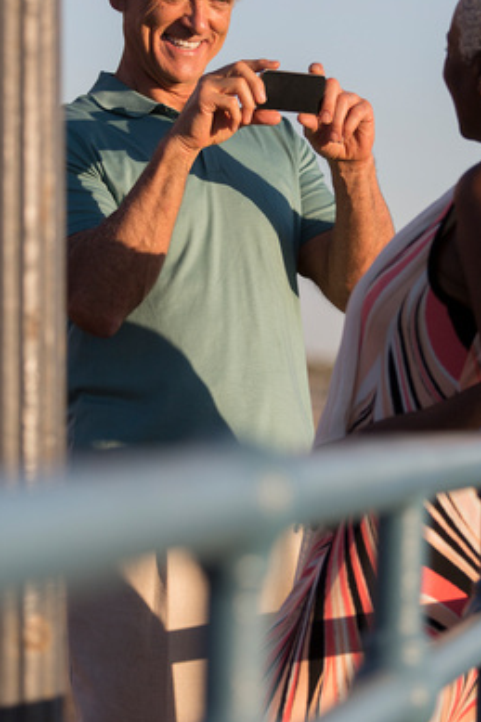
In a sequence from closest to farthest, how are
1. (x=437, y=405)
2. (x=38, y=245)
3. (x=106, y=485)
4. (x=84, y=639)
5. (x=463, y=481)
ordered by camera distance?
(x=106, y=485) < (x=38, y=245) < (x=463, y=481) < (x=437, y=405) < (x=84, y=639)

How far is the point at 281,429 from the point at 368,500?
67.6 inches

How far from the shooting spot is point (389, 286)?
2616 millimetres

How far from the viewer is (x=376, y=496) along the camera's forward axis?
139 cm

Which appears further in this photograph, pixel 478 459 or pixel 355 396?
pixel 355 396

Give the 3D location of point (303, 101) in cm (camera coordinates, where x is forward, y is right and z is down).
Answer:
(302, 11, -44)

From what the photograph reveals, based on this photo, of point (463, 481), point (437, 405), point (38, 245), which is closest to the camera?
point (38, 245)

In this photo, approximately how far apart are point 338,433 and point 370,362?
119 mm

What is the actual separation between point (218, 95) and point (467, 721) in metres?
1.05

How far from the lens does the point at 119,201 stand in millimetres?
3112

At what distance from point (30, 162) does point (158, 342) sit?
57.7 inches

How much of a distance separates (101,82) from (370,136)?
53 cm

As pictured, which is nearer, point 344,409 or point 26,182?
point 26,182

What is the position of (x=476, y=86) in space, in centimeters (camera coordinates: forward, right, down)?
(269, 36, -42)

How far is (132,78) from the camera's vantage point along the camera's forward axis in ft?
10.7

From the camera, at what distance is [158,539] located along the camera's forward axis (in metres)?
0.98

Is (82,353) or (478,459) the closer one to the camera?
(478,459)

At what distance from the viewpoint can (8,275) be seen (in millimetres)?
1475

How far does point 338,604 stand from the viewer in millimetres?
2515

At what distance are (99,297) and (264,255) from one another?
394 mm

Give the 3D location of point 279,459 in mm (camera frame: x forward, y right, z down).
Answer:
(1173, 26, 64)

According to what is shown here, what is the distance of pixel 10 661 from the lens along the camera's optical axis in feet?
4.59

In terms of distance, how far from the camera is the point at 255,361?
3034mm
